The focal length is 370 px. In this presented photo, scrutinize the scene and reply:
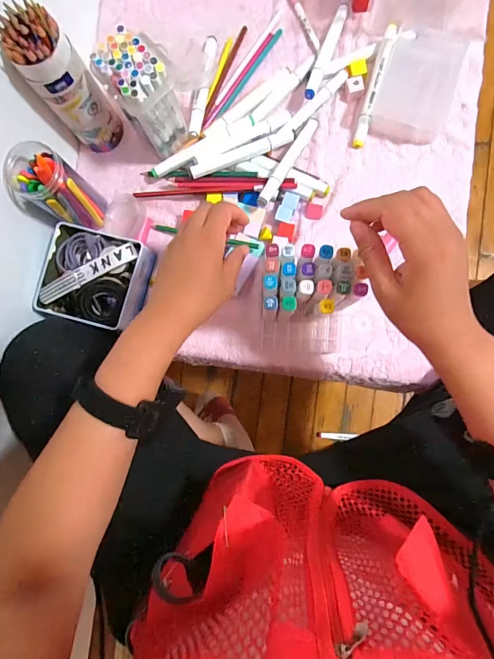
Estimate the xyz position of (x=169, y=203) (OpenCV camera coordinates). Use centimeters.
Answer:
(-11.1, -18.0, 52.1)

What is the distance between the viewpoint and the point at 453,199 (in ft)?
1.63

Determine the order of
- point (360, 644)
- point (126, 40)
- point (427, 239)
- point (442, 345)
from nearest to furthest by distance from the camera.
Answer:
point (360, 644) < point (427, 239) < point (442, 345) < point (126, 40)

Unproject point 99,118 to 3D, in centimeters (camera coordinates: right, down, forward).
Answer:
(-19.2, -27.3, 47.5)

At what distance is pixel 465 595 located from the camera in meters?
0.35

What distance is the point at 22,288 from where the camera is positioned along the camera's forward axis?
473 mm

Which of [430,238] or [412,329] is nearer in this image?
[430,238]

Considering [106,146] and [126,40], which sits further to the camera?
[106,146]

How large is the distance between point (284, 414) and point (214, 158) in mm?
684

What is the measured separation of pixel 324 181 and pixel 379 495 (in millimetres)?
412

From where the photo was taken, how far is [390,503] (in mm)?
422

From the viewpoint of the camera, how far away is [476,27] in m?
0.50

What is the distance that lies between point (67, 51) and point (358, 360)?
0.49 meters

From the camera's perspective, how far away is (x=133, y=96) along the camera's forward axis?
0.40 m

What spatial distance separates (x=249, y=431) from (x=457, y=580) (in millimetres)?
663

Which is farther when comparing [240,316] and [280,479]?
[240,316]

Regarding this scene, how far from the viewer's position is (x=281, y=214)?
49.1 cm

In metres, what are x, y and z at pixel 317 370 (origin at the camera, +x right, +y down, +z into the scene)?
(0.097, 0.057, 0.509)

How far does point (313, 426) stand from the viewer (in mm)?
970

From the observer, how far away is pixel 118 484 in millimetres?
333

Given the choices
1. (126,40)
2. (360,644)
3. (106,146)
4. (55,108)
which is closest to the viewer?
(360,644)

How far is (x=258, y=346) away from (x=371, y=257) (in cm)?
23.8

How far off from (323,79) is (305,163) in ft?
0.36
